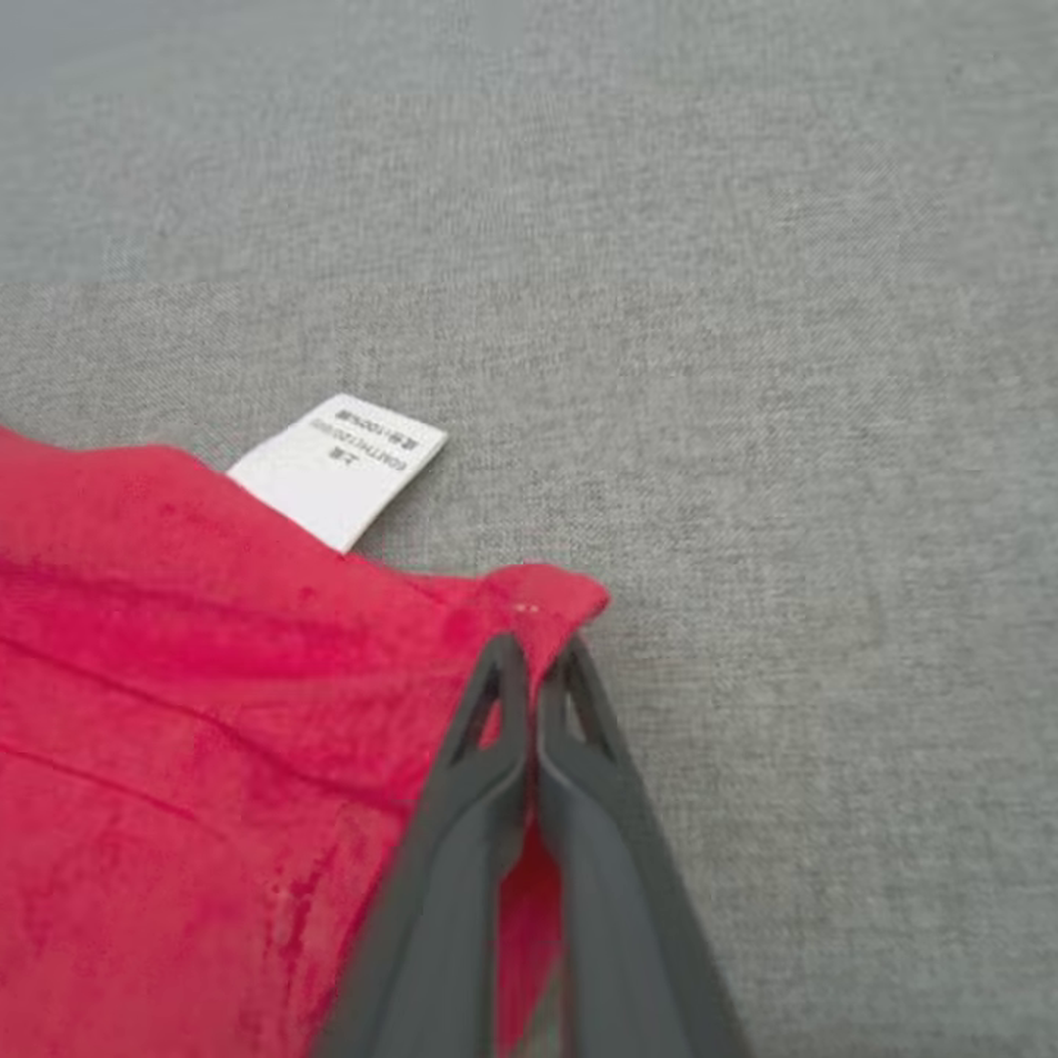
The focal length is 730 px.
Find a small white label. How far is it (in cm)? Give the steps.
Position in the image: (340, 463)
Endpoints: (284, 514), (381, 408)
Apparent size = √((381 - 284)² + (514 - 408)²) = 144 px
Actual size ≈ 2.6 cm
Depth = focal length · actual size / apparent size = 730 · 2.6 / 144 = 13.2 cm
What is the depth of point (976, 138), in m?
0.137
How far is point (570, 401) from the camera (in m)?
0.133
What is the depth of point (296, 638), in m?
0.117
